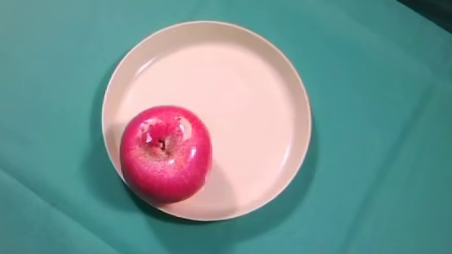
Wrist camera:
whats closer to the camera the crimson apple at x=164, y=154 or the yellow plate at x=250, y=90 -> crimson apple
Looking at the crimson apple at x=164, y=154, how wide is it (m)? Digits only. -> 0.069
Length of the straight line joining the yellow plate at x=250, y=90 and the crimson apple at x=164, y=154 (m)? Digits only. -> 0.130
